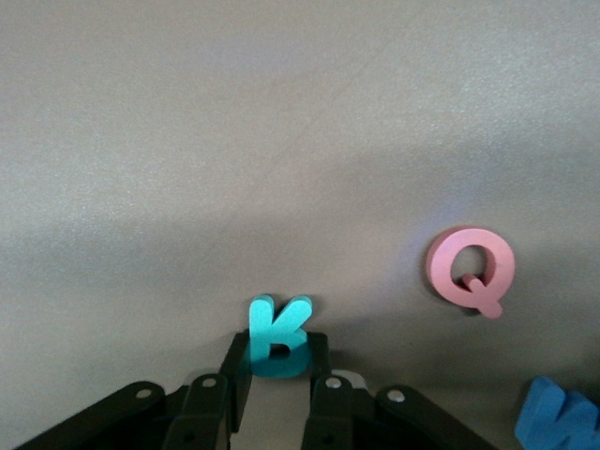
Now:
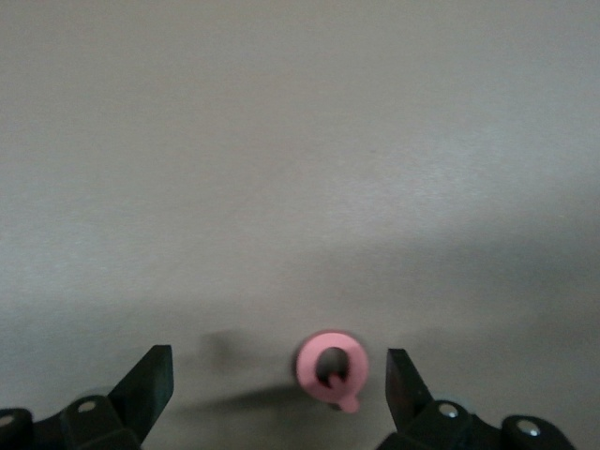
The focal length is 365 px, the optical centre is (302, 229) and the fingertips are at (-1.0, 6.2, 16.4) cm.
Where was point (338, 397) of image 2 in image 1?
[479, 300]
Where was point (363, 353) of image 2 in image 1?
[509, 251]
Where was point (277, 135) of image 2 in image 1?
out of view
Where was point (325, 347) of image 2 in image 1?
[464, 245]
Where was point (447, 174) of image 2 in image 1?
out of view
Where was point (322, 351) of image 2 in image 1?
[460, 249]
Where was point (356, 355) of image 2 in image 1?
[502, 254]
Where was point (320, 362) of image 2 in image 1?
[456, 263]
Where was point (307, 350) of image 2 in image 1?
[441, 248]
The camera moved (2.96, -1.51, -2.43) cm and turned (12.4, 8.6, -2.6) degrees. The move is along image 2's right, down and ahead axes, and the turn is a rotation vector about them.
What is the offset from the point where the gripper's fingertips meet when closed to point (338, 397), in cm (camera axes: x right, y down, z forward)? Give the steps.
Same point in image 1: (479, 300)
Lens distortion: small
Corrected for the turn = (479, 300) rotated by (-12.4, -8.6, 2.6) degrees = (420, 387)
Disparity in x = 420 - 338 = 82 px
Pixels from centre = 420 - 302 = 118 px
Depth = (focal length * move right - pixels from centre * move ahead) / disparity = (365 * 2.96 - 118 * (-2.43)) / 82 = (1080.4 - (-286.74)) / 82 = 1367.14 / 82 = 16.7 cm
Right of the camera = (x - centre x) * depth / focal length = (338 - 302) * 16.7 / 365 = 1.6 cm
Down from the camera = (y - centre y) * depth / focal length = (397 - 229) * 16.7 / 365 = 7.7 cm
Offset = (right, down, depth) - fingertips = (1.6, 7.7, 16.7) - (-1.0, 6.2, 16.4) = (2.6, 1.5, 0.3) cm
Is that point where the fingertips would close? maybe
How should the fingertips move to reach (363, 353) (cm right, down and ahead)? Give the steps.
Same point in image 1: (509, 251)
Lens distortion: small
Corrected for the turn = (509, 251) rotated by (-12.4, -8.6, 2.6) degrees = (445, 336)
Disparity in x = 445 - 363 = 82 px
Pixels from centre = 445 - 302 = 143 px
Depth = (focal length * move right - pixels from centre * move ahead) / disparity = (365 * 2.96 - 143 * (-2.43)) / 82 = (1080.4 - (-347.49)) / 82 = 1427.89 / 82 = 17.4 cm
Right of the camera = (x - centre x) * depth / focal length = (363 - 302) * 17.4 / 365 = 2.9 cm
Down from the camera = (y - centre y) * depth / focal length = (353 - 229) * 17.4 / 365 = 5.9 cm
Offset = (right, down, depth) - fingertips = (2.9, 5.9, 17.4) - (-1.0, 6.2, 16.4) = (3.9, -0.3, 1.0) cm
Is that point where the fingertips would close? maybe
